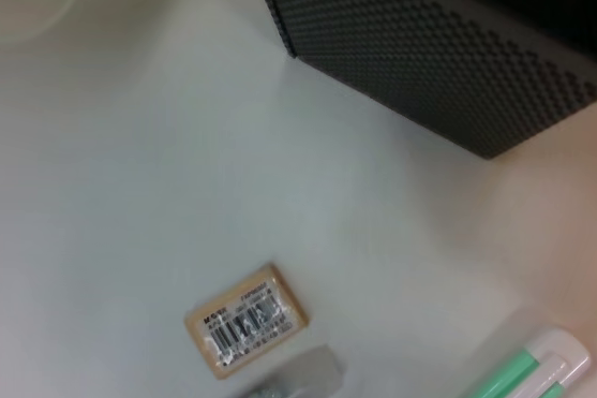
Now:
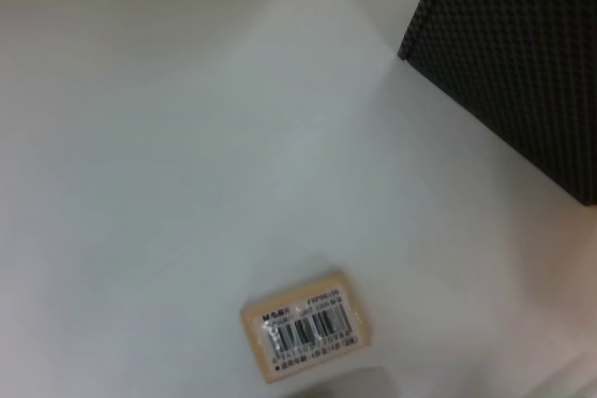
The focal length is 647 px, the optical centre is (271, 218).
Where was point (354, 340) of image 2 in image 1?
[289, 326]
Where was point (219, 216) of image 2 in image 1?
[152, 233]
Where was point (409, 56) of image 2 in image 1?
[296, 53]
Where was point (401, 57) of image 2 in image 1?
[291, 56]
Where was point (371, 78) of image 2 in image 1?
[268, 79]
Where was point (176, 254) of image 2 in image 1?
[120, 276]
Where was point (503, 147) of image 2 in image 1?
[401, 119]
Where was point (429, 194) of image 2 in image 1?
[340, 177]
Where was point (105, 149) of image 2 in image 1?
[40, 191]
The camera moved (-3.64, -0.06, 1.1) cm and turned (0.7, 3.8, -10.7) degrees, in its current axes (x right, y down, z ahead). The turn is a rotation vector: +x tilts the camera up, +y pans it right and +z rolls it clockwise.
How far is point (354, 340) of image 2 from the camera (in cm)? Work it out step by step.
In image 1: (289, 326)
Lens distortion: small
Corrected for the turn = (289, 326) rotated by (-0.7, -3.8, 10.7) degrees = (225, 332)
Disparity in x = 225 - 354 = -129 px
Pixels from centre = 225 - 271 = -46 px
Depth = (focal length * move right - pixels from centre * move ahead) / disparity = (647 * (-3.64) - (-46) * 1.1) / (-129) = (-2355.08 - (-50.6)) / (-129) = -2304.48 / (-129) = 17.9 cm
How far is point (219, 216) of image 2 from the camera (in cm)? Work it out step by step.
In image 1: (152, 233)
Lens distortion: small
Corrected for the turn = (152, 233) rotated by (-0.7, -3.8, 10.7) degrees = (106, 214)
Disparity in x = 106 - 219 = -113 px
Pixels from centre = 106 - 271 = -165 px
Depth = (focal length * move right - pixels from centre * move ahead) / disparity = (647 * (-3.64) - (-165) * 1.1) / (-113) = (-2355.08 - (-181.5)) / (-113) = -2173.58 / (-113) = 19.2 cm
